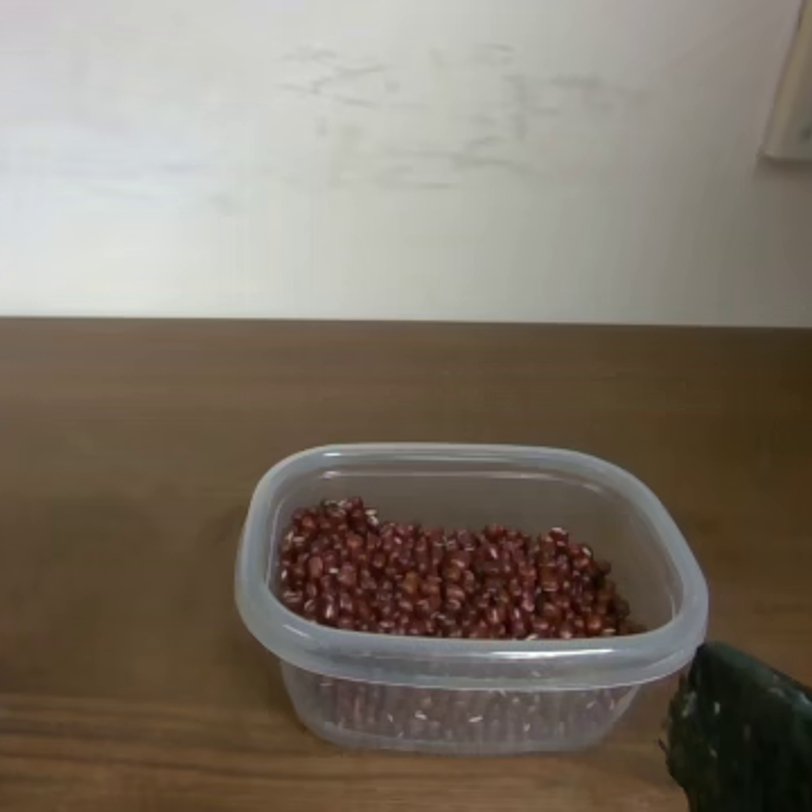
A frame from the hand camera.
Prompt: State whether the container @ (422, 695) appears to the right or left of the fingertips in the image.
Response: right

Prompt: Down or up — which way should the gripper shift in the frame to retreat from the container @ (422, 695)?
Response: up

